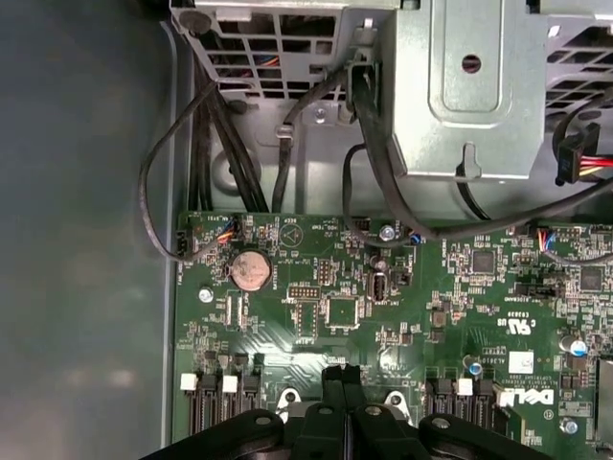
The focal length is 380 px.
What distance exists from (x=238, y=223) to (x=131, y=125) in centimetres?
6.4

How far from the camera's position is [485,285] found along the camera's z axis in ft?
0.658

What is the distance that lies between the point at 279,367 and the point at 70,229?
0.127m

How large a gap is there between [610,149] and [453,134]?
157 millimetres

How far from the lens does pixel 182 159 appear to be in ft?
0.674

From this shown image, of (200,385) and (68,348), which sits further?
(200,385)

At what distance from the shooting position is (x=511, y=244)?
0.658ft

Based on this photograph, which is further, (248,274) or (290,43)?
(248,274)

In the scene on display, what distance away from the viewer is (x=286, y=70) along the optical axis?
0.560ft

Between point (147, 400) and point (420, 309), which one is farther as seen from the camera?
point (420, 309)

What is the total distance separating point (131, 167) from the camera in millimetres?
151

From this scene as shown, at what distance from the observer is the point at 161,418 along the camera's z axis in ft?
0.632

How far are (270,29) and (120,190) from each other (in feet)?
0.267

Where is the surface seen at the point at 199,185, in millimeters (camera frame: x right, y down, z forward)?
(-59, -29, 214)

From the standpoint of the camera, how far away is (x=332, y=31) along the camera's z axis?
136mm

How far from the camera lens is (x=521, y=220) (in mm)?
189

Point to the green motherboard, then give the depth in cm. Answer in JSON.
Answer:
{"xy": [316, 279], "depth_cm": 20.1}

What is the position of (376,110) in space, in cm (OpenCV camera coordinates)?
(2.5, -4.4, 13.2)
